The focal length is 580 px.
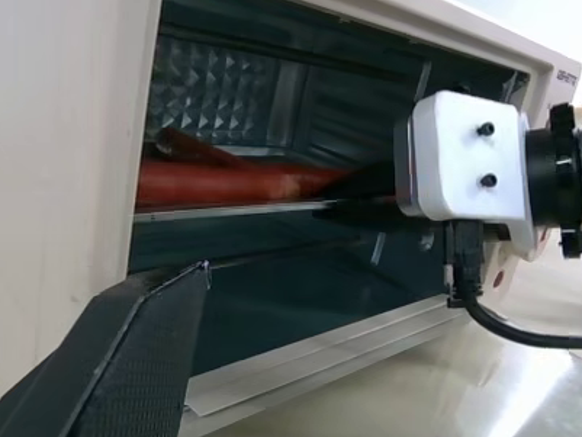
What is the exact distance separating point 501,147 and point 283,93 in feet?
0.93

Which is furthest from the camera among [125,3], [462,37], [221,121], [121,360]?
[221,121]

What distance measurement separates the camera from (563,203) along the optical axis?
0.23m

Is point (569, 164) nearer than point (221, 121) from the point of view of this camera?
Yes

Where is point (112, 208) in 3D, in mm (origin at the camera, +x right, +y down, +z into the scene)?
(-49, -3, 165)

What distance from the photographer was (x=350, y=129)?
1.574ft

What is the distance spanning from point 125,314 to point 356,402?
23.5cm

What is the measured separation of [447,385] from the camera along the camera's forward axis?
0.32m

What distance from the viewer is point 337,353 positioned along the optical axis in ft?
0.89

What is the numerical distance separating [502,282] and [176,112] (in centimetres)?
27.0

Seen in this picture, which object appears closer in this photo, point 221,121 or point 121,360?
point 121,360

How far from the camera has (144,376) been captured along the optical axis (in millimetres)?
74

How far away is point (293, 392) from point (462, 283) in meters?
0.09

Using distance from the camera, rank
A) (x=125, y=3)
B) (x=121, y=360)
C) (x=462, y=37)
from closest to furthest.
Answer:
1. (x=121, y=360)
2. (x=125, y=3)
3. (x=462, y=37)

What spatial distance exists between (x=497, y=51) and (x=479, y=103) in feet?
0.11

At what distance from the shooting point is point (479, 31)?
21.9 centimetres

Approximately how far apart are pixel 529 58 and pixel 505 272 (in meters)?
0.17

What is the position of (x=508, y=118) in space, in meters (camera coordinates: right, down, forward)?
(0.089, -0.041, 0.229)

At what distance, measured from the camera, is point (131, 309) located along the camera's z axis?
0.248ft

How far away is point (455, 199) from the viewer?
0.730 ft

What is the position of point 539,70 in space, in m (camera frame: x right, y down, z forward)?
(0.139, -0.084, 0.312)

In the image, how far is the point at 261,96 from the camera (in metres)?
0.48

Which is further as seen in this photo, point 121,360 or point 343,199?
point 343,199
